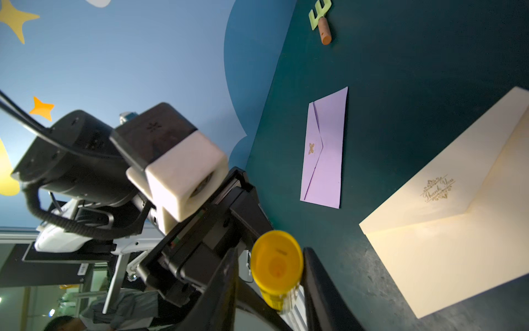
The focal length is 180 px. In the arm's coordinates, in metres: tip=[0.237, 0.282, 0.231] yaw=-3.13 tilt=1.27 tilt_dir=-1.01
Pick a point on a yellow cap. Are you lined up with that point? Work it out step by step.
Yellow cap: pixel (276, 264)
Going straight down, the gripper lands at: (274, 261)
Gap right in the image: about 0.005 m
Gap up in the image: about -0.001 m
Image right, in the arm's axes = (cos(yaw), sin(yaw)) = (cos(-3.13), sin(-3.13)) = (-1.000, -0.012)
Image up, in the arm's axes = (-sin(yaw), cos(yaw)) = (0.012, -1.000)
Move = gap right * image right + gap up * image up = 0.005 * (-1.000, -0.012) + (-0.001) * (0.012, -1.000) = (-0.005, 0.001) m
Goal = tip + move = (0.237, 0.282) + (-0.005, 0.001) = (0.232, 0.283) m
Distance to move = sqrt((-0.005)^2 + 0.001^2) = 0.005 m
Lined up (within 0.02 m)? 0.005 < 0.02, so yes
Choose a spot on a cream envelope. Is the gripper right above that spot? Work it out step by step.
Cream envelope: pixel (447, 231)
Going straight down, the gripper lands at: (274, 261)
Gap right in the image: about 0.007 m
Gap up in the image: about 0.028 m
Image right, in the arm's axes = (cos(yaw), sin(yaw)) = (cos(-3.13), sin(-3.13)) = (-1.000, -0.012)
Image up, in the arm's axes = (-sin(yaw), cos(yaw)) = (0.012, -1.000)
Move = gap right * image right + gap up * image up = 0.007 * (-1.000, -0.012) + 0.028 * (0.012, -1.000) = (-0.007, -0.028) m
Goal = tip + move = (0.237, 0.282) + (-0.007, -0.028) = (0.230, 0.254) m
Distance to move = sqrt((-0.007)^2 + (-0.028)^2) = 0.029 m
Lined up (within 0.02 m)? 0.029 >= 0.02, so no
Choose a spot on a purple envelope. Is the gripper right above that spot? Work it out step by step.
Purple envelope: pixel (324, 137)
Going straight down, the gripper lands at: (274, 261)
Gap right in the image: about -0.131 m, after correcting for the viewing angle (in raw pixels, the point is right of the landing spot)
Gap up in the image: about 0.218 m
Image right, in the arm's axes = (cos(yaw), sin(yaw)) = (cos(-3.13), sin(-3.13)) = (-1.000, -0.012)
Image up, in the arm's axes = (-sin(yaw), cos(yaw)) = (0.012, -1.000)
Move = gap right * image right + gap up * image up = -0.131 * (-1.000, -0.012) + 0.218 * (0.012, -1.000) = (0.134, -0.216) m
Goal = tip + move = (0.237, 0.282) + (0.134, -0.216) = (0.371, 0.066) m
Distance to move = sqrt(0.134^2 + (-0.216)^2) = 0.254 m
Lined up (within 0.02 m)? 0.254 >= 0.02, so no
